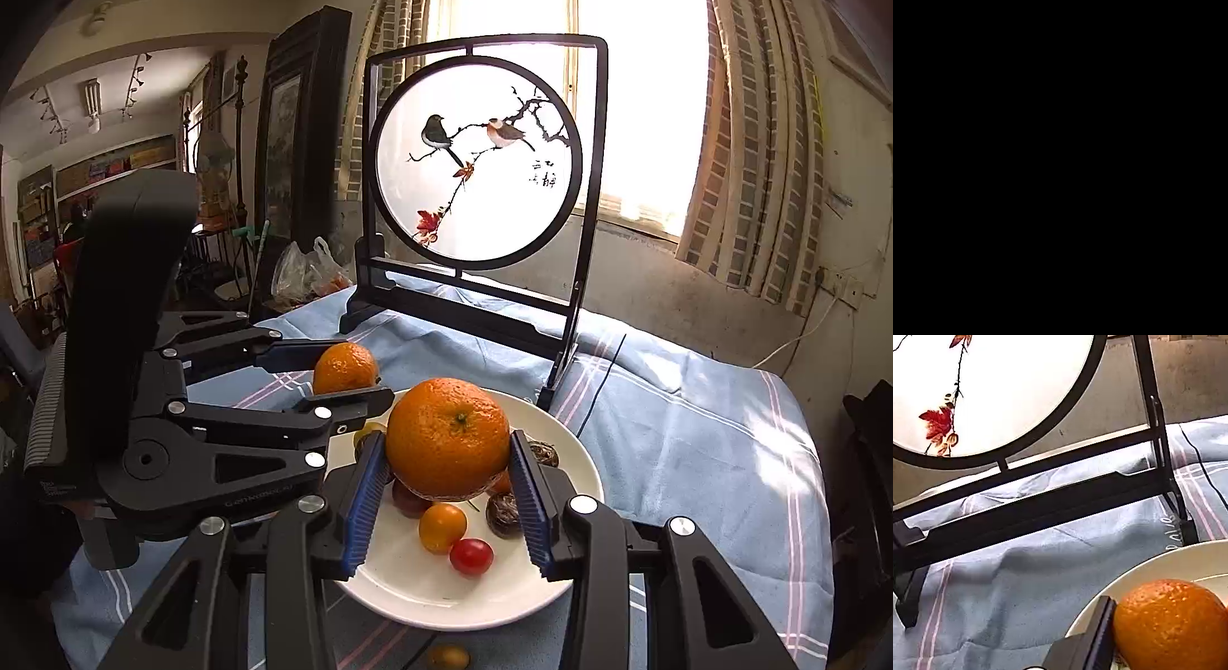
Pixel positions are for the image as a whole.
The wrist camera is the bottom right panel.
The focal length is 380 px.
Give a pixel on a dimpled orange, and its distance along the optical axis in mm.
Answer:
(1174, 642), 90 mm

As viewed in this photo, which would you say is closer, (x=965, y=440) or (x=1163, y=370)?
(x=965, y=440)

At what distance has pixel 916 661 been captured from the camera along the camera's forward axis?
0.346 m

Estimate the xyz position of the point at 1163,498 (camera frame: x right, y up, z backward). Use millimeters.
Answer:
(120, 5, -425)

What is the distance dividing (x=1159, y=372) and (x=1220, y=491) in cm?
69.8

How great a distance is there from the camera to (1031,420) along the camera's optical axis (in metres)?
0.384

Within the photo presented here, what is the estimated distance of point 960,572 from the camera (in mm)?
444

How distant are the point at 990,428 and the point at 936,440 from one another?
0.198 feet

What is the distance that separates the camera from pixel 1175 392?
1043 millimetres

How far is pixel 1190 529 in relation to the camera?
0.368 meters

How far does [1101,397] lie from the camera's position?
1.063 metres

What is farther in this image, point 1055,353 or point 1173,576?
point 1055,353

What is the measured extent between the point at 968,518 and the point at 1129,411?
0.766 meters

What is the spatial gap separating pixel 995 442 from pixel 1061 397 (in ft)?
0.268

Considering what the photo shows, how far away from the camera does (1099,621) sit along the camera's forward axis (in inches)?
4.00

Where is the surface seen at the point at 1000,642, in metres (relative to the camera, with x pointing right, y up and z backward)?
(-0.062, -0.128, -0.336)

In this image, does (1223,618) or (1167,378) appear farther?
(1167,378)

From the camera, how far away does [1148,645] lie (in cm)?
9.3
